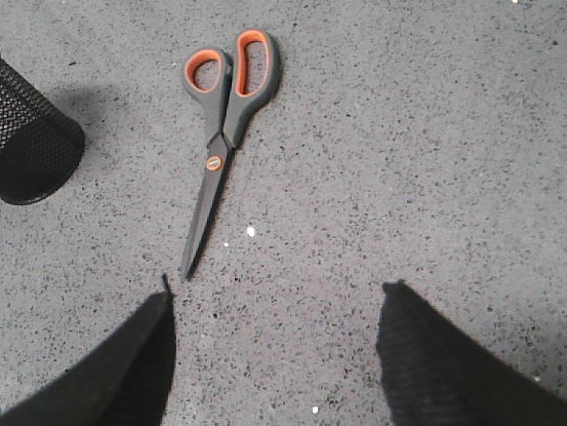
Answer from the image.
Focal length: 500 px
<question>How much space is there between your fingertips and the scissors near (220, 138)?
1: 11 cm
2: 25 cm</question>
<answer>2</answer>
